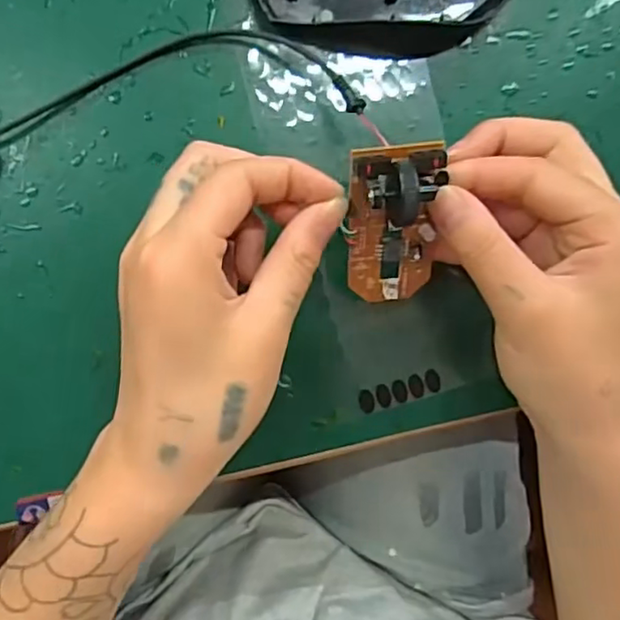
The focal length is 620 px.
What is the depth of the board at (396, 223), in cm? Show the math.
Edges: (400, 145), (389, 301)
Physical span ~ 6.3 cm
Span in the image = sqrt((400 - 389)**2 + (301 - 145)**2) = 156 px
Depth = focal length * physical span / span in the image = 620 * 6.3 / 156 = 25.0 cm
